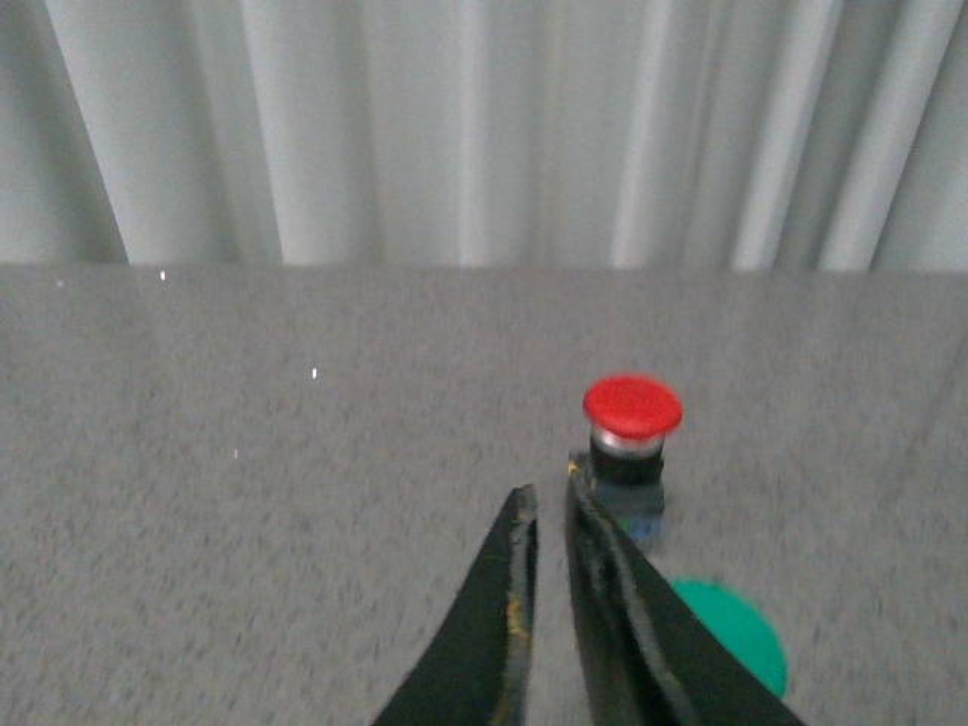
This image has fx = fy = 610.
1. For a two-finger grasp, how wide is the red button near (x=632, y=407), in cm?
3.7 cm
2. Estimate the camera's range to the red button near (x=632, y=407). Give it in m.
0.232 m or so.
